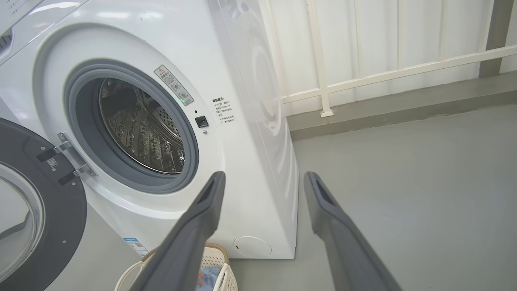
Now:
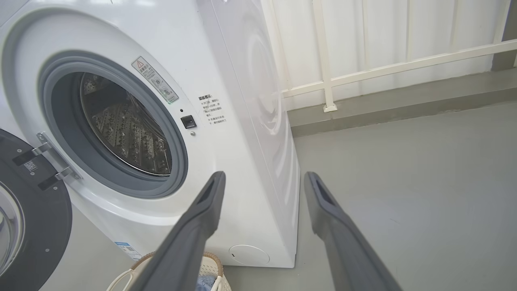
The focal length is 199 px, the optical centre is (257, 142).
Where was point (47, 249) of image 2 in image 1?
[64, 241]
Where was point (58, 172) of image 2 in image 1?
[76, 169]
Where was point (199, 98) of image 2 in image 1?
[213, 101]
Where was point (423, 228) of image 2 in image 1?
[413, 221]
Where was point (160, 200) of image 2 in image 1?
[170, 195]
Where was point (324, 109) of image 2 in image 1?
[321, 114]
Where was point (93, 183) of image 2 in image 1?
[107, 180]
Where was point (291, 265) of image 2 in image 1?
[292, 256]
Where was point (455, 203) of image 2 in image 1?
[443, 199]
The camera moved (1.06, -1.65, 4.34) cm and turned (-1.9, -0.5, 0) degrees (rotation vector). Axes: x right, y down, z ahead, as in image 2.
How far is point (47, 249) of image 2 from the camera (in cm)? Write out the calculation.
Same point in image 1: (64, 241)
Lens distortion: too large to triangulate
Depth by eye ≈ 38.8 cm
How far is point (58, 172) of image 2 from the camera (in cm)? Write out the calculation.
Same point in image 1: (76, 169)
Lens distortion: too large to triangulate
Depth by eye ≈ 42.4 cm
